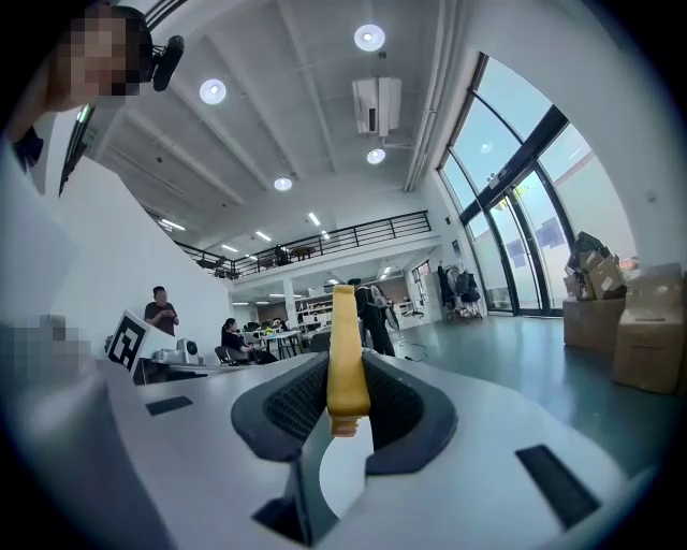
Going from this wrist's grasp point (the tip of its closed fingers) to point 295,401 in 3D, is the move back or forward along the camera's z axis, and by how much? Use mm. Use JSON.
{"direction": "back", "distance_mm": 42}

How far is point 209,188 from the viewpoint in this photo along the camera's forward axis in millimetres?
3806

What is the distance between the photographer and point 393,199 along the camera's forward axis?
200.51 inches

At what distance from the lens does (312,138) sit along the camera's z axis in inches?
139.77

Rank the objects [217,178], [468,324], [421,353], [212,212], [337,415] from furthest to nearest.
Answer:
[212,212] → [217,178] → [468,324] → [421,353] → [337,415]

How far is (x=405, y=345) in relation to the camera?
116.06 inches

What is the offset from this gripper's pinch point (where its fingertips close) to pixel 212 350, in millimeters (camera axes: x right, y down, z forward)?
(-2603, 1466, 2360)

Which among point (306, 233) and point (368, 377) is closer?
point (368, 377)

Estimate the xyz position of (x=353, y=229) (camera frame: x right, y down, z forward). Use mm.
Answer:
(264, -1392, 5043)

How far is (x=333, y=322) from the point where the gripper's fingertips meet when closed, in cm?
2.2

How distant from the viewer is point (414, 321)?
15.288ft

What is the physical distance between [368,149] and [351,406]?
5.494m

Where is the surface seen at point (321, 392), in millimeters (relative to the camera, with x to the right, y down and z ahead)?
(-15, 74, 86)

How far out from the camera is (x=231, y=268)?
5.348m

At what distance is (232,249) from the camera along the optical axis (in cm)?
532.9

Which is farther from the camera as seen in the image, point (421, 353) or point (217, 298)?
point (217, 298)

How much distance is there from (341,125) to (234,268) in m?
5.805

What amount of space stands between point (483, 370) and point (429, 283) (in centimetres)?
352.1

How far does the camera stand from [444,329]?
3186 millimetres

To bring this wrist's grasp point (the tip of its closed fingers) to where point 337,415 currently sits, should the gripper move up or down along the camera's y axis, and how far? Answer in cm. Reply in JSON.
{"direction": "down", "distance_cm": 2.8}

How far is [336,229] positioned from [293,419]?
5347 mm

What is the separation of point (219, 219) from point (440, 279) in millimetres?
7382

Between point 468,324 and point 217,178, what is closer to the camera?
point 468,324

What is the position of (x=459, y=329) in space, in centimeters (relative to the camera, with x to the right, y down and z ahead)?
(238.2, 116.7, 286.9)

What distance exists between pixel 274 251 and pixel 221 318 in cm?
298.7

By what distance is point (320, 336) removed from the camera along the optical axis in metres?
1.837

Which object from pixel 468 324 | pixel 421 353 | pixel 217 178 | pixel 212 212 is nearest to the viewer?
pixel 421 353
